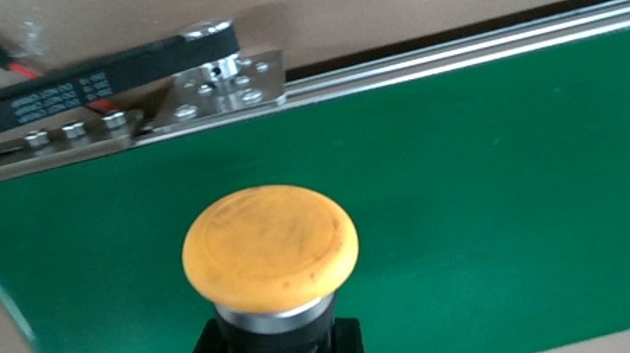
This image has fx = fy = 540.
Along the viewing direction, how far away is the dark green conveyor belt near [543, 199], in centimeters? Roughly 21 cm from the viewpoint.
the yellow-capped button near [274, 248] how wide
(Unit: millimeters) Somewhere near 38 mm.
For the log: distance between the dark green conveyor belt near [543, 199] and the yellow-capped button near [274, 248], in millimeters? About 137 mm, straight-line.
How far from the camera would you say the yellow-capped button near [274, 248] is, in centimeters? It's roughly 12 cm from the lens.
